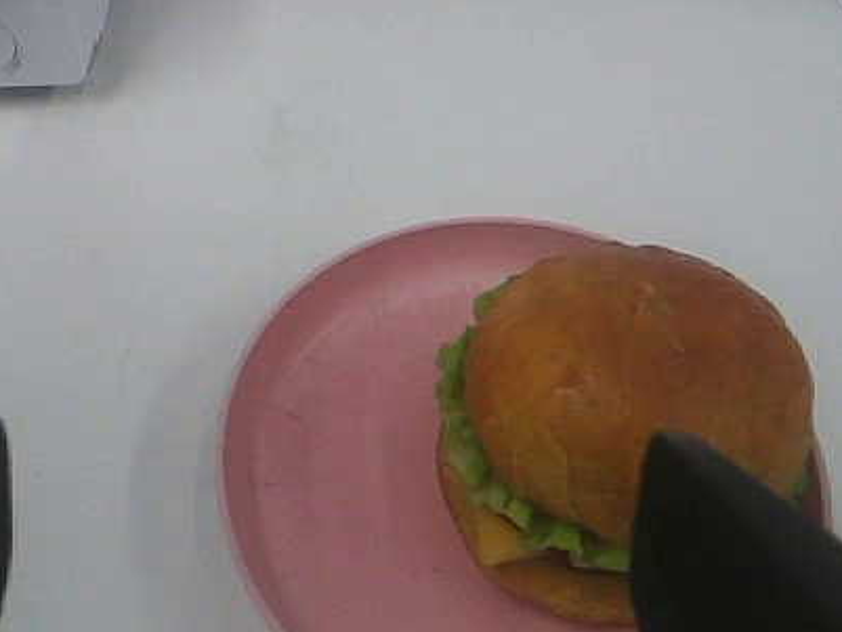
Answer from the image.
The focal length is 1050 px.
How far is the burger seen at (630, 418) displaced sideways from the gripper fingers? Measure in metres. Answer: 0.08 m to the right.
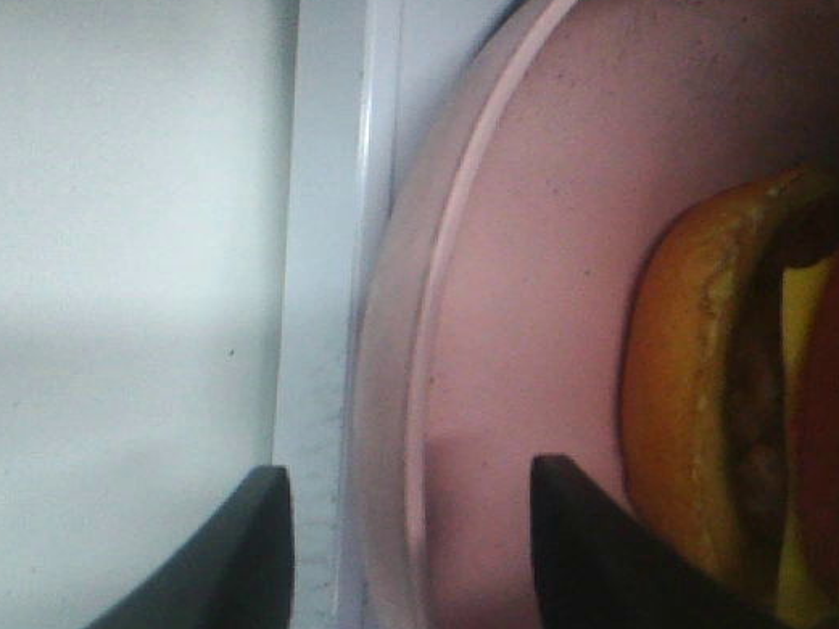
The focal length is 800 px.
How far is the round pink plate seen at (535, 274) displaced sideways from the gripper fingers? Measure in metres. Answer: 0.03 m to the right.
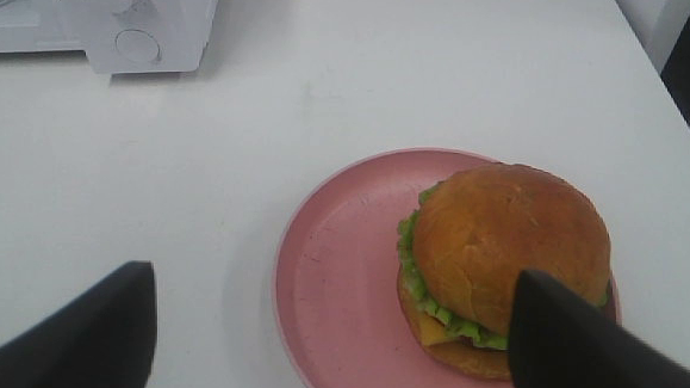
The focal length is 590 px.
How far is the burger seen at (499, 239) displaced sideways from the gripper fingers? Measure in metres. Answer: 0.08 m to the right.
